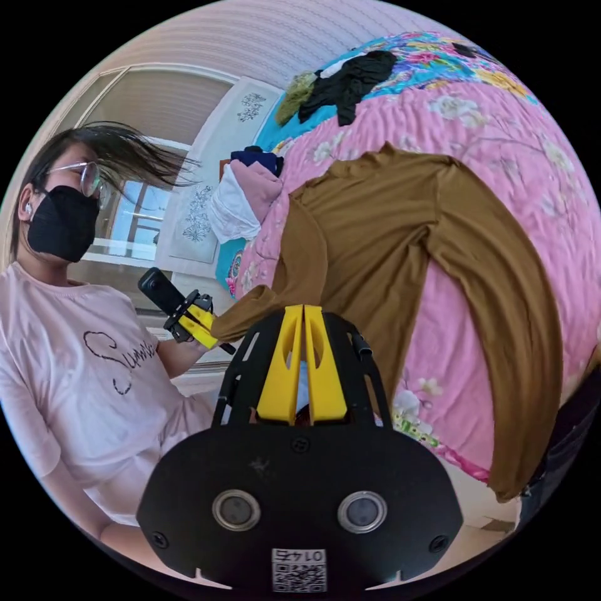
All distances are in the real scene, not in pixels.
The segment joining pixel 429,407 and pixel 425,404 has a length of 0.8 centimetres.
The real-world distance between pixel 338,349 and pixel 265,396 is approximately 4.1 centimetres.
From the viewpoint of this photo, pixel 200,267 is 109.2 centimetres away.
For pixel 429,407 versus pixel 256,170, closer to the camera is pixel 429,407.
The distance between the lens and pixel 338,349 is 8.4 centimetres.
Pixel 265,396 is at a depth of 6.4 centimetres.
